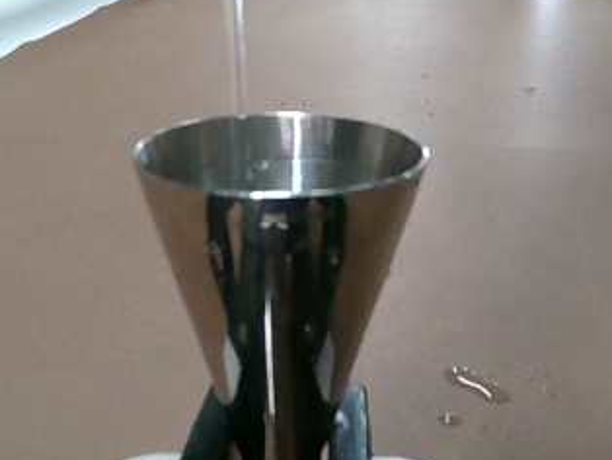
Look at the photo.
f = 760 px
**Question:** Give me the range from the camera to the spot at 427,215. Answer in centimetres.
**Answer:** 43.9 cm

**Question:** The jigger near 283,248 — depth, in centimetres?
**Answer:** 10.1 cm

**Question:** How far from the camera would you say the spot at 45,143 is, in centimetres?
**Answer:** 54.9 cm

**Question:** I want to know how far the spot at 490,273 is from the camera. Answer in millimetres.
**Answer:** 380 mm

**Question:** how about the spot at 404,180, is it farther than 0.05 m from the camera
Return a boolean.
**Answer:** True

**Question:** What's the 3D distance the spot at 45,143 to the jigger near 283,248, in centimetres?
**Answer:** 49.0 cm

